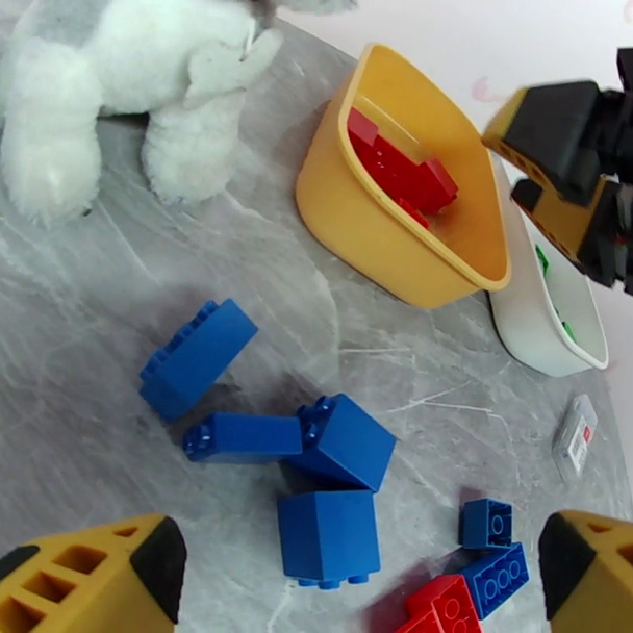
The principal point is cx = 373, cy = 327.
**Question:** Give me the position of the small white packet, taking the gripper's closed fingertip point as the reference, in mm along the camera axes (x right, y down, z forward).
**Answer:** (210, 63, 302)

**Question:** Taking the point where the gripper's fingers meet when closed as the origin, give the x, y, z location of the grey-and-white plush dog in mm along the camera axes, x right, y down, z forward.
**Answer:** (-102, -142, 45)

